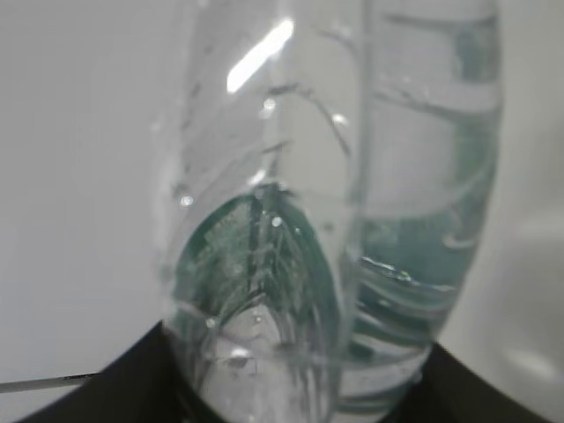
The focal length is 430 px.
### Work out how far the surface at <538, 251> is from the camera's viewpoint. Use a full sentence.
The surface at <538, 251> has a depth from the camera of 0.187 m.

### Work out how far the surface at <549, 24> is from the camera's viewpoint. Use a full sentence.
The surface at <549, 24> has a depth from the camera of 0.186 m.

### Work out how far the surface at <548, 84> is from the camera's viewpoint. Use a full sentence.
The surface at <548, 84> has a depth from the camera of 0.185 m.

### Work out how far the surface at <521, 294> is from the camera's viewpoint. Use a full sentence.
The surface at <521, 294> has a depth from the camera of 0.197 m.

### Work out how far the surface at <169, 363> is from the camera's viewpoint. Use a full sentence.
The surface at <169, 363> has a depth from the camera of 0.083 m.

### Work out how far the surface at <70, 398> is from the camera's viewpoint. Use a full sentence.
The surface at <70, 398> has a depth from the camera of 0.070 m.

